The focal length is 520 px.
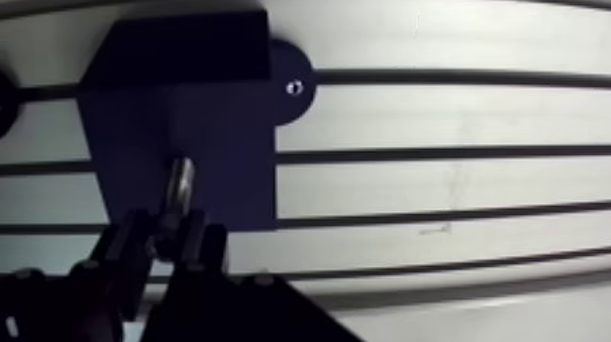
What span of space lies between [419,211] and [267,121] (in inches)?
6.57

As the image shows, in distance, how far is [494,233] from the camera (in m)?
0.344

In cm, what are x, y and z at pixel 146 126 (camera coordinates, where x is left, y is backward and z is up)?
(6.0, -19.0, 1.7)

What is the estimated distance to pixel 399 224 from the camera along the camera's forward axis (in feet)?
1.085

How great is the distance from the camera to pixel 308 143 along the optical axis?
287 millimetres

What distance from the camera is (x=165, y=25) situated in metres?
0.225

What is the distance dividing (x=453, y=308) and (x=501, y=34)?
0.213 m

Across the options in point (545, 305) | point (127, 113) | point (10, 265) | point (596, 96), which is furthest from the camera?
point (545, 305)

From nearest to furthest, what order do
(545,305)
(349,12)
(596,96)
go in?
(349,12)
(596,96)
(545,305)

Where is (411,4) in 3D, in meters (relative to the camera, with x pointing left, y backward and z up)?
(-0.052, -0.241, 0.080)

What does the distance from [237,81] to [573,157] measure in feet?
0.776

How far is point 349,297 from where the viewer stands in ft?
1.222

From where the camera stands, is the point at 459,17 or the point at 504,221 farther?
the point at 504,221

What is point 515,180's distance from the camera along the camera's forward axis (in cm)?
31.5

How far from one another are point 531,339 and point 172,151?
1.222ft

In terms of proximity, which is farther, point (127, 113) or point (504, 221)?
point (504, 221)

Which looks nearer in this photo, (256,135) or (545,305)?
(256,135)

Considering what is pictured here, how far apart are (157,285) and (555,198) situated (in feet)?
0.930

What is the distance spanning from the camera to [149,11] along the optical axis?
23.3cm

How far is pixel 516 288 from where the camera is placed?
37.9 centimetres

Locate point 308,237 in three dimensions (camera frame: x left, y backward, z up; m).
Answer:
(-0.002, -0.331, -0.042)

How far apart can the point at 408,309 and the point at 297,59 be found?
21.5 centimetres

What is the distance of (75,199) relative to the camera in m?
0.298
